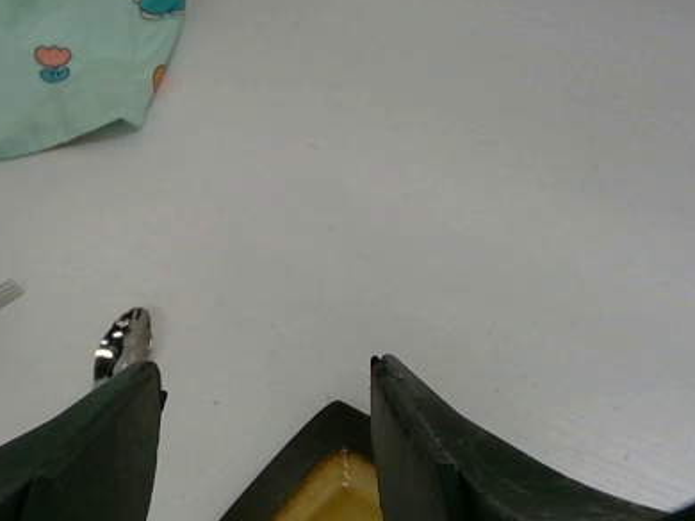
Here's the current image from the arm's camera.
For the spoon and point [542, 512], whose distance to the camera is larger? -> spoon
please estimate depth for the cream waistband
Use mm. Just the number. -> not in the image
